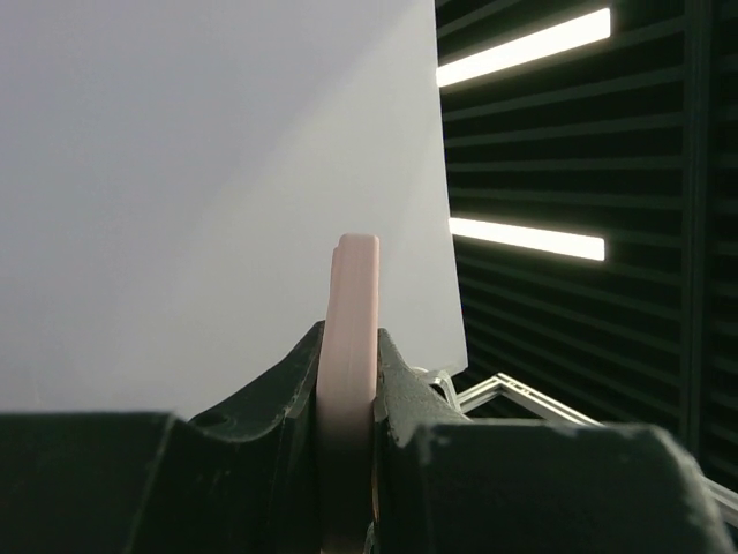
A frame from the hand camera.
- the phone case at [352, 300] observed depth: 11.3cm
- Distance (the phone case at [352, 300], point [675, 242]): 225.4cm
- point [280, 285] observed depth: 83.5cm
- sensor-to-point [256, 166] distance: 76.9cm
